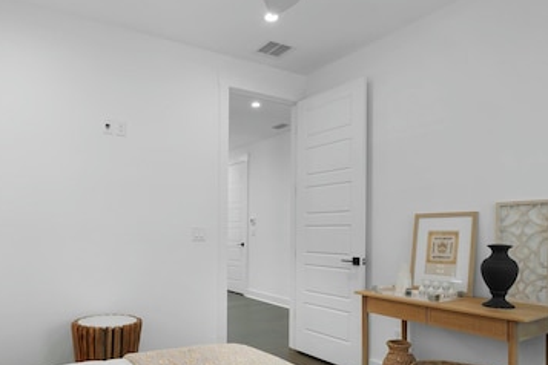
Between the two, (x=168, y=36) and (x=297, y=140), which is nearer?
(x=168, y=36)

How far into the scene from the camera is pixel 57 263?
2.77 meters

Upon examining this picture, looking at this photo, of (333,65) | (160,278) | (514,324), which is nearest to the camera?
(514,324)

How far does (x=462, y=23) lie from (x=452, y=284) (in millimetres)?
1762

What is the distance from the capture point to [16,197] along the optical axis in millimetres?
2673

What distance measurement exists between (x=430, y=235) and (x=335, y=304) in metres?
1.03

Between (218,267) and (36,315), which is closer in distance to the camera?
(36,315)

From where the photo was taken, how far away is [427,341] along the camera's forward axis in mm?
3018

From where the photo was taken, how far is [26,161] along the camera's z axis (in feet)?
9.02

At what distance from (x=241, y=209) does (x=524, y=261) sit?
539cm

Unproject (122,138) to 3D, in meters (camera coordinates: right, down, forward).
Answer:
(-1.19, -0.33, 3.18)

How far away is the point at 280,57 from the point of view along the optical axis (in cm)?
390

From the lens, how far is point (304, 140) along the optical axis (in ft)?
13.3

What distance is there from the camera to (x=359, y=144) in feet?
11.6

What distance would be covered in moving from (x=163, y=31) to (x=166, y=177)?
114 cm

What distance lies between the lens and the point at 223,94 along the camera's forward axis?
3.71 meters

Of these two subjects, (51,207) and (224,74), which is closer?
(51,207)

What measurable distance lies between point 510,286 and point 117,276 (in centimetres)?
258

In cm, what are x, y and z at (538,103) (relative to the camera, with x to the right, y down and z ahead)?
(153, -44, 267)

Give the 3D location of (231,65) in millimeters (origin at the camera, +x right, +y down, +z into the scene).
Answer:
(-401, -1017, 3801)

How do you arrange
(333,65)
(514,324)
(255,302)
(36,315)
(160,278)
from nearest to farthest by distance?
(514,324), (36,315), (160,278), (333,65), (255,302)

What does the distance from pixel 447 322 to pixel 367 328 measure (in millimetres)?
641

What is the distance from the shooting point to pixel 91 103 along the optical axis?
3.08 meters
